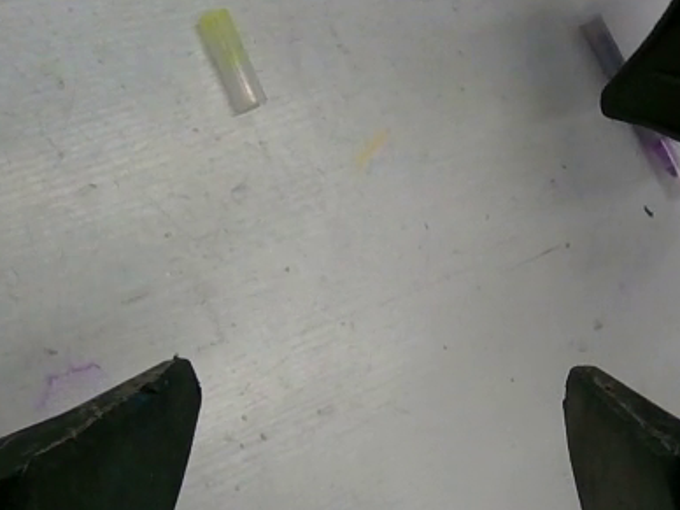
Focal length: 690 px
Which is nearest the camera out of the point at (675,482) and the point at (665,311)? point at (675,482)
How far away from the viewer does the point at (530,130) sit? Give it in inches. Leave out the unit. 14
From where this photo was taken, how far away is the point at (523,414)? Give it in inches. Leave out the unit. 14
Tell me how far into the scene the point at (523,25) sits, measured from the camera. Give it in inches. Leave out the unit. 14
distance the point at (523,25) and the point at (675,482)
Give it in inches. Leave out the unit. 12
